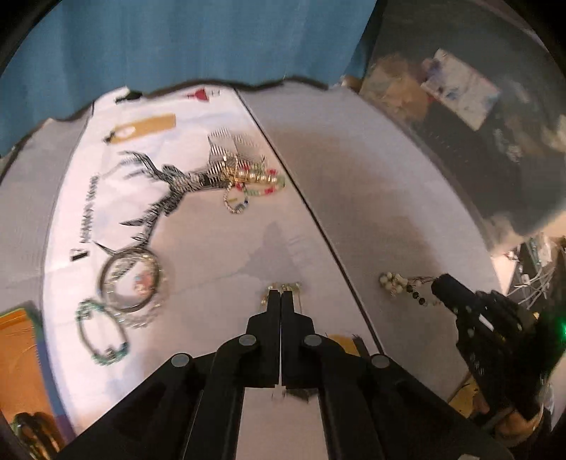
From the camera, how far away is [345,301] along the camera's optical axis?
189mm

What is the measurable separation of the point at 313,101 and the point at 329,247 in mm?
363

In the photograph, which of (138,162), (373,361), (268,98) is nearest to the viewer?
(373,361)

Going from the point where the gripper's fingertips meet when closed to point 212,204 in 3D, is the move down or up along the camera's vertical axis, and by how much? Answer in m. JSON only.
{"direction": "up", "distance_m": 0.071}

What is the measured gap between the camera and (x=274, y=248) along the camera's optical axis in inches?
7.97

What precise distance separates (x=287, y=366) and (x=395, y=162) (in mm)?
385

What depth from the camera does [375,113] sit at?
0.450 metres

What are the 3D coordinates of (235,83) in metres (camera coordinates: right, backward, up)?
(-0.105, -0.390, 0.351)

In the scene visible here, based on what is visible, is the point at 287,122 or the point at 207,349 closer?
the point at 207,349

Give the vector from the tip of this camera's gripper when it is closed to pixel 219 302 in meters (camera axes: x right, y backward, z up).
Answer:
(-0.051, -0.037, -0.016)

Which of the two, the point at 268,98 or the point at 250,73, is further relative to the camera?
the point at 268,98

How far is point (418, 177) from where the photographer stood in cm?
33.4

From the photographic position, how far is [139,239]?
0.176 metres

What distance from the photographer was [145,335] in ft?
0.450

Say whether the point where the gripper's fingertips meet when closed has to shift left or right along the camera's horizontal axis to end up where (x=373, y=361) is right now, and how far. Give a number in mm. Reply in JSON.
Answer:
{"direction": "right", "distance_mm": 32}

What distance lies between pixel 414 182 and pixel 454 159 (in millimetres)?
139

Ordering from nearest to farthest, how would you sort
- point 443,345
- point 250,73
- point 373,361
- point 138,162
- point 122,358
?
point 373,361, point 122,358, point 443,345, point 138,162, point 250,73

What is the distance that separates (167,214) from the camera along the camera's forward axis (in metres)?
0.197

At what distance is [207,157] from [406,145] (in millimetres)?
406

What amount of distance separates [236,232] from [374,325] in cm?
15.9

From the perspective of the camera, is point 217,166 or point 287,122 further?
point 287,122

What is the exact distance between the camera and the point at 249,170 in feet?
0.815

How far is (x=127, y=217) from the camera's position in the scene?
7.27 inches

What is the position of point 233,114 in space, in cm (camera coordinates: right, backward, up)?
(-8.0, -31.3, 20.7)

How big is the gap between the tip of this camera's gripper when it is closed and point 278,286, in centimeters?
5.4

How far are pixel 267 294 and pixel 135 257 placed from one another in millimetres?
125

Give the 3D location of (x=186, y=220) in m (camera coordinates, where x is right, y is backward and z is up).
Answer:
(-0.092, -0.198, 0.019)
